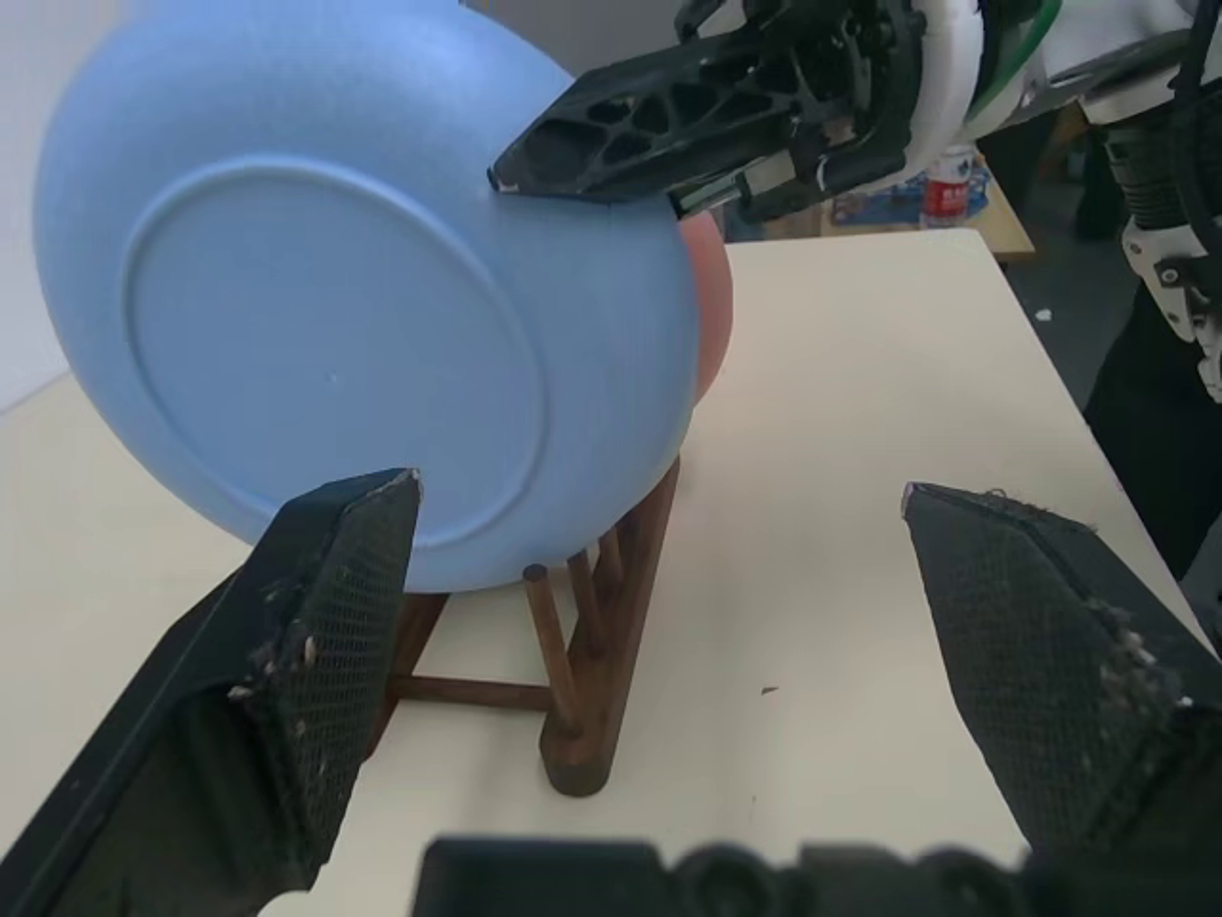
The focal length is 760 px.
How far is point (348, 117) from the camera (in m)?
0.149
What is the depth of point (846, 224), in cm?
106.4
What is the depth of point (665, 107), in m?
0.152
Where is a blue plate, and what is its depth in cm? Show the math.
Location: (298, 297)
Edges: (46, 295), (694, 295)
Span in the image = 694 - 46 = 648 px
Physical span: about 15.6 cm
Depth = focal length * physical span / span in the image = 760 * 15.6 / 648 = 18.3 cm
